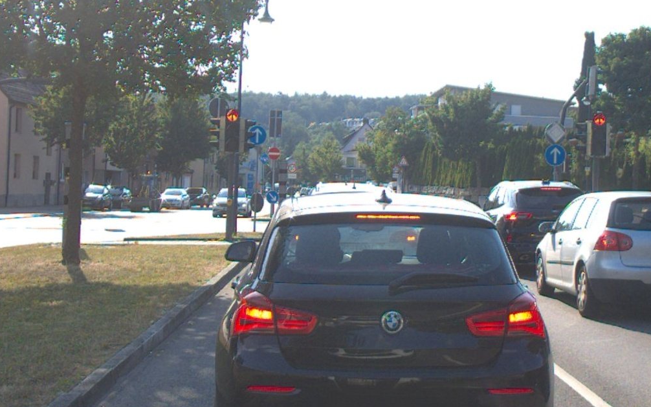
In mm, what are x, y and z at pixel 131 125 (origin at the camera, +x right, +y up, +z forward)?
(-14256, 5465, 76927)

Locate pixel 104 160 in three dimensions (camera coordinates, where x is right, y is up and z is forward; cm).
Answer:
(-1665, 312, 7903)

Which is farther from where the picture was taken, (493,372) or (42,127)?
(42,127)

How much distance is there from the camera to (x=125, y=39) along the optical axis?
15310 mm

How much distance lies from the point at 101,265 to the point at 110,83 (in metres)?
3.50

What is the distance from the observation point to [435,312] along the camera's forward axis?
4888 millimetres

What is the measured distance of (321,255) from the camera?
550 centimetres

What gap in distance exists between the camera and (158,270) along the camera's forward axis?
17106mm

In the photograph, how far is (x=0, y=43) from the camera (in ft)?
49.8

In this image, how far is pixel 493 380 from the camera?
4.77 m

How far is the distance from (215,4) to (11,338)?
881 cm

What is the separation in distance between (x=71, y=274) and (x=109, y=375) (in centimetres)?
886

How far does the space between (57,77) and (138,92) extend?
7.88 feet

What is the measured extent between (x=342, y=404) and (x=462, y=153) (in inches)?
2261

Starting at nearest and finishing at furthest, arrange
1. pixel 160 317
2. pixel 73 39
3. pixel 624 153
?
pixel 160 317, pixel 73 39, pixel 624 153

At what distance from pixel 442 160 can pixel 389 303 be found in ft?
228

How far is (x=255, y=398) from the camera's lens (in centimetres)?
487

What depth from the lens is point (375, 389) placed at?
4852 millimetres

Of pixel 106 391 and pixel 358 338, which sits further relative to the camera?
pixel 106 391

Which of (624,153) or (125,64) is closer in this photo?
(125,64)

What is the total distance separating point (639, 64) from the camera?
52768 mm

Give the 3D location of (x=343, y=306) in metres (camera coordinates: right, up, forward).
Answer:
(0.08, -0.46, 4.91)

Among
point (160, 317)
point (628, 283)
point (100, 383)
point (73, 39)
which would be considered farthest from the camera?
point (73, 39)
